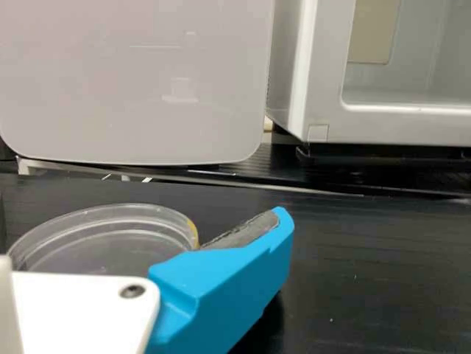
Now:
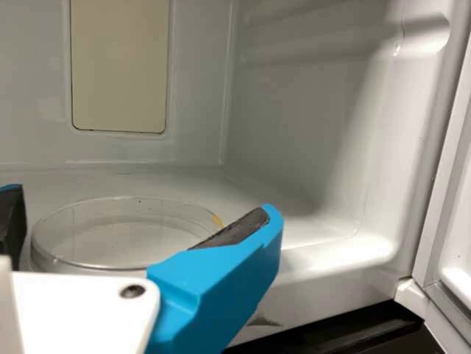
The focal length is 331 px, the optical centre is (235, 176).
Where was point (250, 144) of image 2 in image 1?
[461, 68]
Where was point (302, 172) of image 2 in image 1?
out of view
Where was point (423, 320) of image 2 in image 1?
out of view
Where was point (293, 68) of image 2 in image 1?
out of view
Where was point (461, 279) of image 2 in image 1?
out of view
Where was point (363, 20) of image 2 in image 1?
out of view
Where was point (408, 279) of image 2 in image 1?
out of view
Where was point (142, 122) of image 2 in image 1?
[374, 56]
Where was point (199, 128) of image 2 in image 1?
[414, 60]
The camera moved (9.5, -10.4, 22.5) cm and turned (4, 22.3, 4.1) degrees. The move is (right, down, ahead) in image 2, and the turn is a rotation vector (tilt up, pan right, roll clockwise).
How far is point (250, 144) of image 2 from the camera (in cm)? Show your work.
Match in image 1: (461, 68)
Lens distortion: small
With the camera's turn undone = (461, 68) rotated by (-4, -22.3, -4.1) degrees = (297, 98)
Disparity in x = 297 - 250 = 47 px
Pixels from centre = 297 - 235 = 62 px
Depth = (focal length * move right - pixels from centre * move ahead) / disparity = (331 * 9.5 - 62 * 22.5) / 47 = (3144.5 - 1395) / 47 = 1749.5 / 47 = 37.2 cm
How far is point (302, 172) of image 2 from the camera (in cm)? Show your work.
Match in image 1: out of view, so can't triangulate
Estimated depth ≈ 29.7 cm
